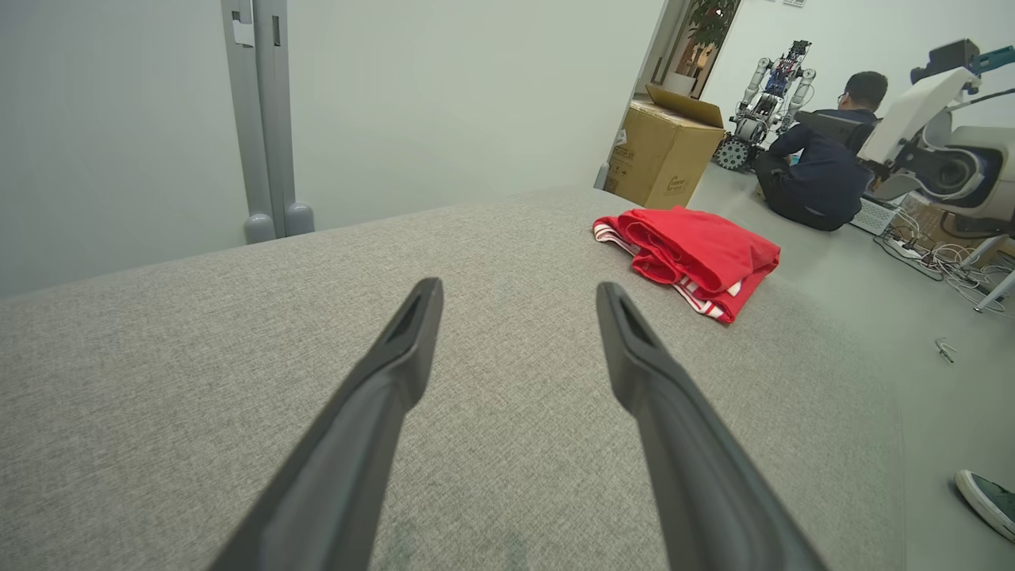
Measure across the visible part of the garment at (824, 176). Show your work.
True size ≈ 44.1 cm
Edge pixels: (769, 147), (860, 195)
Apparent size = sqrt((860 - 769)^2 + (195 - 147)^2) = 103 px
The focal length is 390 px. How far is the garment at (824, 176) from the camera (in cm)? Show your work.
Depth = focal length * true size / apparent size = 390 * 44.1 / 103 = 167.0 cm
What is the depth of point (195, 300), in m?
0.22
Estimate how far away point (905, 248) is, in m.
1.71
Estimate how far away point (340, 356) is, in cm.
20.2
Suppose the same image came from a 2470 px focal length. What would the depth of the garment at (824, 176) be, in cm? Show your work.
Depth = focal length * true size / apparent size = 2470 * 44.1 / 103 = 1057.5 cm
